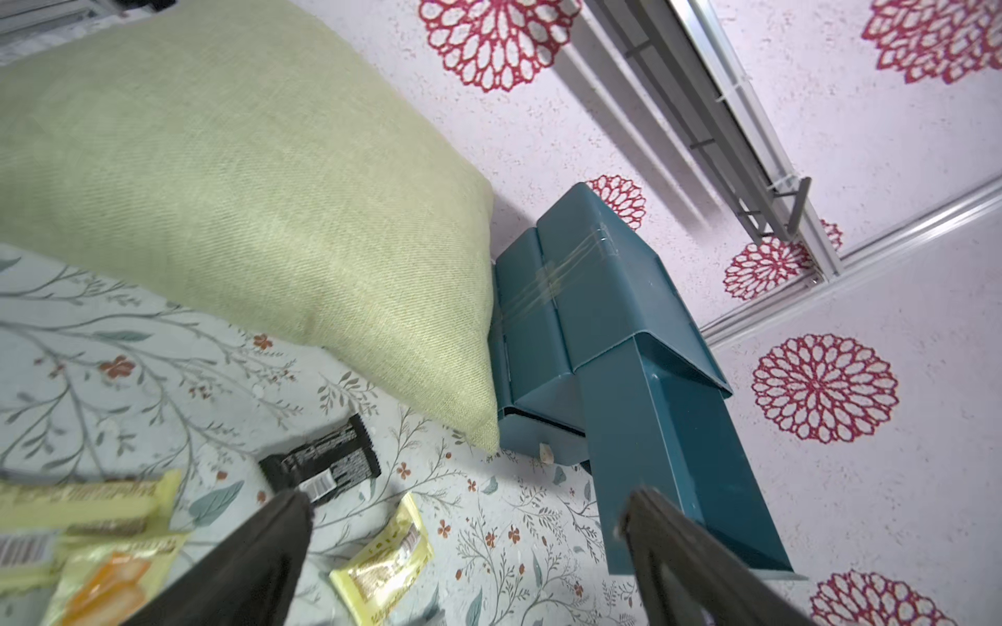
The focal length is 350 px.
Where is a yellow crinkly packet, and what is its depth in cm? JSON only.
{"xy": [377, 577], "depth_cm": 24.6}
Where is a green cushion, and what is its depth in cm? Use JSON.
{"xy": [221, 166], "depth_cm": 20.3}
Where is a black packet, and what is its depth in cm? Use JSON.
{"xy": [321, 468], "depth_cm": 26.3}
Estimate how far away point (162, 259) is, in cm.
19.5
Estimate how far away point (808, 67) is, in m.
0.477
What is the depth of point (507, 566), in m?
0.348
